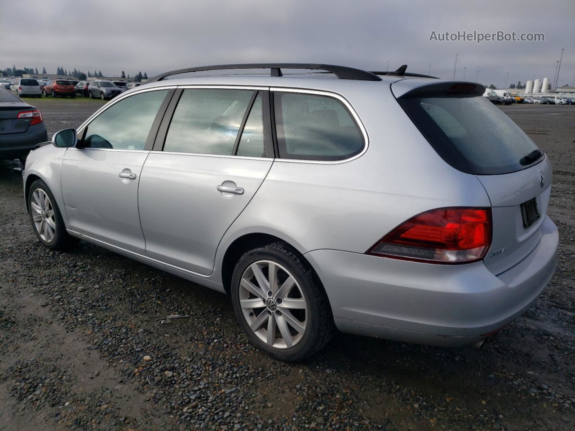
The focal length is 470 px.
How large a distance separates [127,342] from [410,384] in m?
1.81

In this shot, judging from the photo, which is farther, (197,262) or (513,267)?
(197,262)

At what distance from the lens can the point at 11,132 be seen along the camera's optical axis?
7742mm

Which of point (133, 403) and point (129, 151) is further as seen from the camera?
point (129, 151)

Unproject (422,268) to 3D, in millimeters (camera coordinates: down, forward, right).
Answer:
(255, 2285, 653)

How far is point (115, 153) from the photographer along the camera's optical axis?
379 cm

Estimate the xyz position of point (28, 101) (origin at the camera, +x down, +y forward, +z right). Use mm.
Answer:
(-7886, 32812, -17933)

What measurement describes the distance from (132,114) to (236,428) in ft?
8.56

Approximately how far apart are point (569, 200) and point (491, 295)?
18.1ft

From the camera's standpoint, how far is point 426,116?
8.21 ft

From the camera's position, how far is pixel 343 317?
2.58m

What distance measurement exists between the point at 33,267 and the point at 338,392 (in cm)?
313

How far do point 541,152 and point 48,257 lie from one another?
430 cm

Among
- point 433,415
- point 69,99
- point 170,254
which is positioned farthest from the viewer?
point 69,99

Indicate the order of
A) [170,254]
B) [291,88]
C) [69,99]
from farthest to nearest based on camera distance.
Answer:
1. [69,99]
2. [170,254]
3. [291,88]

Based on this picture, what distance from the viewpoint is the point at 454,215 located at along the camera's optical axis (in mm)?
2227

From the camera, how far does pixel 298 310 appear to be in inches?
111

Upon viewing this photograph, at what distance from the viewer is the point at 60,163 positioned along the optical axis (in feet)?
14.0

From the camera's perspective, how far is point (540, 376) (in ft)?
9.18

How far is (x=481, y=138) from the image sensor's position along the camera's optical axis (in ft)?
8.70

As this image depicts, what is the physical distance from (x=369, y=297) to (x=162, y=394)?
4.15 feet

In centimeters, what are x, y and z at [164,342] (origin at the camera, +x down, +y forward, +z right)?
(84, 314, -81)

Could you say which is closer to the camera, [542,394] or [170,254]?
[542,394]
